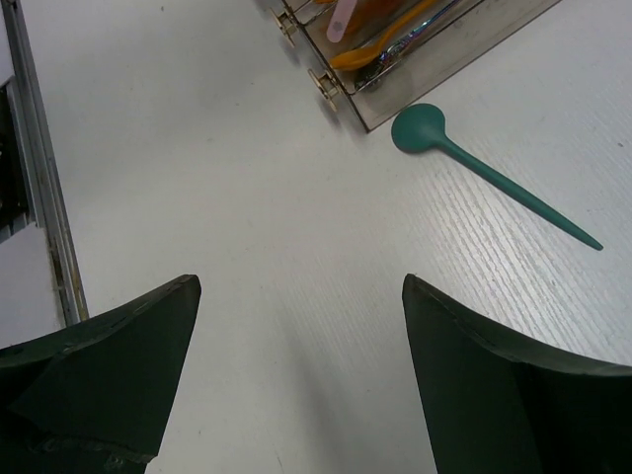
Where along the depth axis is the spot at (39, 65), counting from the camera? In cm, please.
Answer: I'd say 52.5 centimeters.
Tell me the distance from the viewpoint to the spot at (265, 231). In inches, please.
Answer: Around 13.7 inches.
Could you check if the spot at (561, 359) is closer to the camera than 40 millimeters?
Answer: No
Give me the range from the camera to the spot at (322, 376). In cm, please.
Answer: Close to 30.6 centimeters.
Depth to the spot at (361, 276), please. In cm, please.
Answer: Roughly 31.0 centimeters.
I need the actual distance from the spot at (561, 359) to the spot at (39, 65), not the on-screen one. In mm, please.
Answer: 676 millimeters
